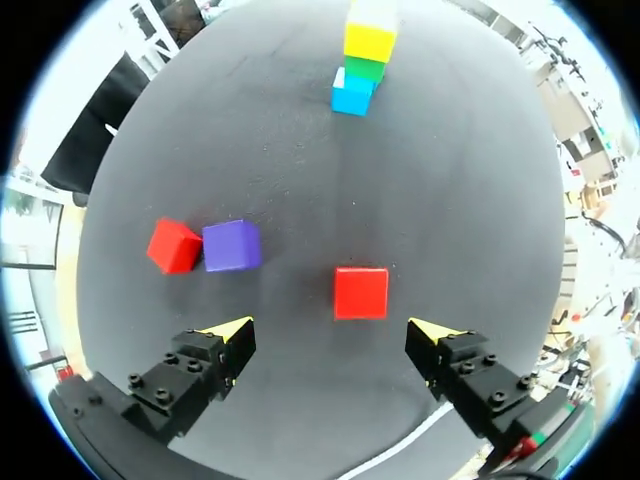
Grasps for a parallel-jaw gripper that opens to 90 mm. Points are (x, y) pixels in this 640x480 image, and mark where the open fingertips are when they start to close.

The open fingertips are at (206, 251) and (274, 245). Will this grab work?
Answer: Yes

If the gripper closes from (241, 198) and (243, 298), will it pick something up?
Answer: Yes

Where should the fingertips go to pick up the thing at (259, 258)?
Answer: [[238, 207], [243, 290]]

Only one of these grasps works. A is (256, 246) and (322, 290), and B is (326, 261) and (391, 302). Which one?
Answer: B

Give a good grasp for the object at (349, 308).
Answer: [[317, 289], [392, 288]]

